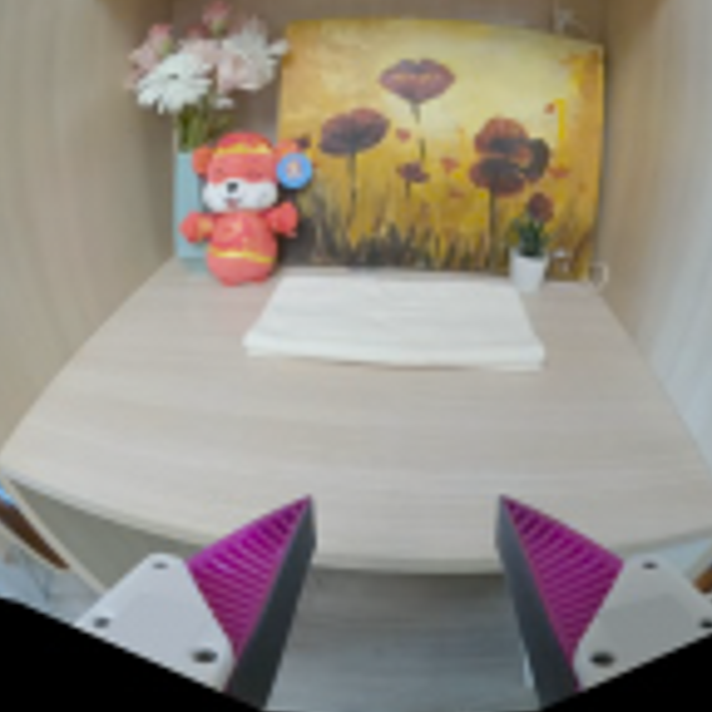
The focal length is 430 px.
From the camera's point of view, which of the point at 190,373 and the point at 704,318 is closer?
the point at 704,318

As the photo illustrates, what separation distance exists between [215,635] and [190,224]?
1.979 feet

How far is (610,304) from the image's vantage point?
1.799 ft

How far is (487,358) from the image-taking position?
442mm

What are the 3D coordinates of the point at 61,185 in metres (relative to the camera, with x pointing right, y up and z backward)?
(-0.383, 0.207, -0.419)

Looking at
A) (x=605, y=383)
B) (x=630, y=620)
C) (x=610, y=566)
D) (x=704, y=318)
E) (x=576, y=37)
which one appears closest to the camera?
(x=630, y=620)

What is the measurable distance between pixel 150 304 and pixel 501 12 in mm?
696

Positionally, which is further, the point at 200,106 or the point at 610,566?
the point at 200,106

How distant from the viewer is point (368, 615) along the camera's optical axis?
879 millimetres

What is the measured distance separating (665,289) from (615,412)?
164 millimetres

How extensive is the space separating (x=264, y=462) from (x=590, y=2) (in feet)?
2.556

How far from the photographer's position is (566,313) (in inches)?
21.26

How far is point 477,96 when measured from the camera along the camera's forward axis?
0.518m

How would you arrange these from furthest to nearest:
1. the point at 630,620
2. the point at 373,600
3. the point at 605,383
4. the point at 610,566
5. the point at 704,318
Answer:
the point at 373,600
the point at 605,383
the point at 704,318
the point at 610,566
the point at 630,620

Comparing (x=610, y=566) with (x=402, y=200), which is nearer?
(x=610, y=566)

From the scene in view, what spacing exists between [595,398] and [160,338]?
52.0cm

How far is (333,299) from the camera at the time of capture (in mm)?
551

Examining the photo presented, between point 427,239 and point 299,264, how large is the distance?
20.3cm

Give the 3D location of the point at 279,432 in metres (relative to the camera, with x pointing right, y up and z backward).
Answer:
(-0.071, -0.070, -0.389)

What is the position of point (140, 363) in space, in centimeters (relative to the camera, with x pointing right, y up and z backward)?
(-26.1, -1.1, -47.8)

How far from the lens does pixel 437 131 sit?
0.551 meters

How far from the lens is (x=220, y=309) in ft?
1.880

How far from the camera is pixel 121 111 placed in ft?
1.627
